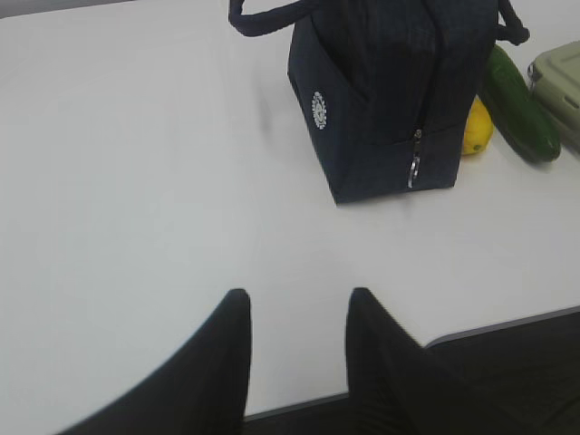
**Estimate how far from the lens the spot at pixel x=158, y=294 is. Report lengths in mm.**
The spot at pixel x=158, y=294 sits about 391 mm away.

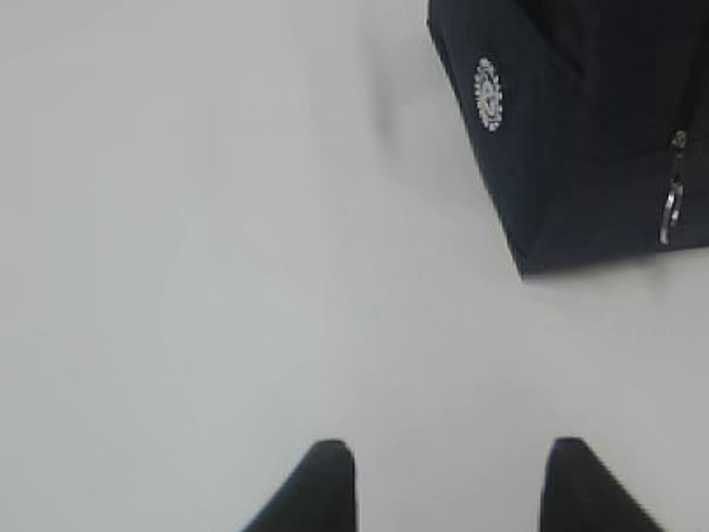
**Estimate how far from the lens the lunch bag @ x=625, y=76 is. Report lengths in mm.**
The lunch bag @ x=625, y=76 sits about 337 mm away.

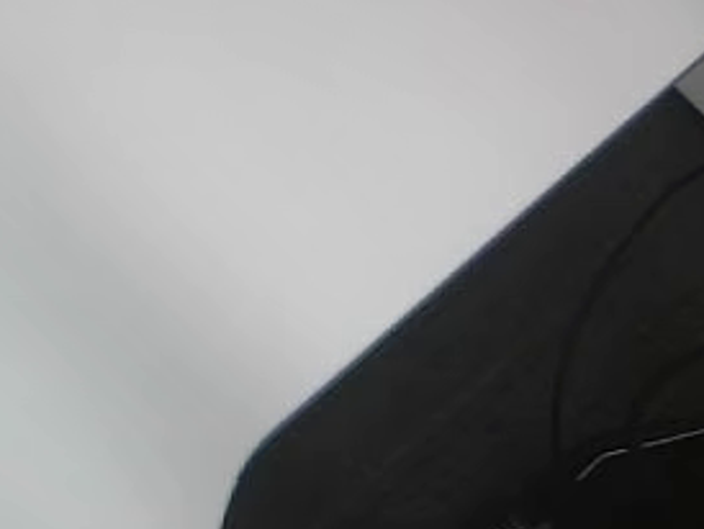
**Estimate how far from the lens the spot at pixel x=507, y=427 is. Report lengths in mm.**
The spot at pixel x=507, y=427 sits about 1157 mm away.

